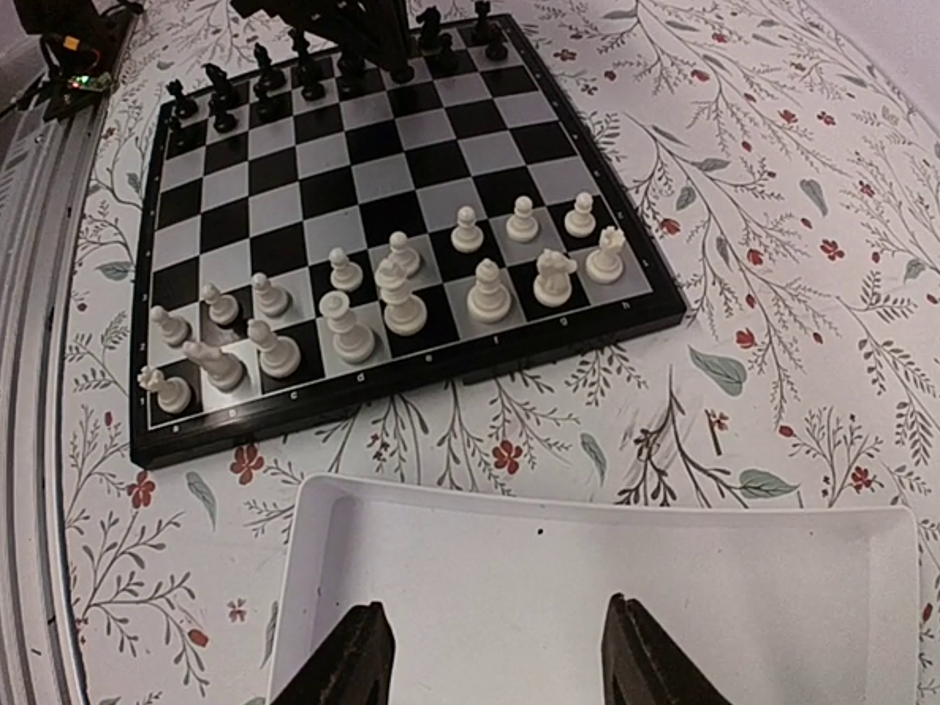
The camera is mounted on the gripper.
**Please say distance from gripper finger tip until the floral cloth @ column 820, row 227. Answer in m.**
0.317 m.

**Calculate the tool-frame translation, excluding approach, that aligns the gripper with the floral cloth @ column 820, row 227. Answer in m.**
Right 0.211 m, up 0.034 m.

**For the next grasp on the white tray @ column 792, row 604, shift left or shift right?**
Right.

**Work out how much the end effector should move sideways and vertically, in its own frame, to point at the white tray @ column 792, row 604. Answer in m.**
Right 0.137 m, down 0.101 m.

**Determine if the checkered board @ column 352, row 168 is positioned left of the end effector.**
Yes.

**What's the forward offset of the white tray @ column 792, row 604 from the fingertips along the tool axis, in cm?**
6.8 cm.

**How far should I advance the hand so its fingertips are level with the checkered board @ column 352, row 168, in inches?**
9.6 in.

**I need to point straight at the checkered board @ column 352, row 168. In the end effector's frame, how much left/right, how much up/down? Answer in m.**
Left 0.077 m, up 0.058 m.

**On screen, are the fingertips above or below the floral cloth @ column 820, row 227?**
Below.

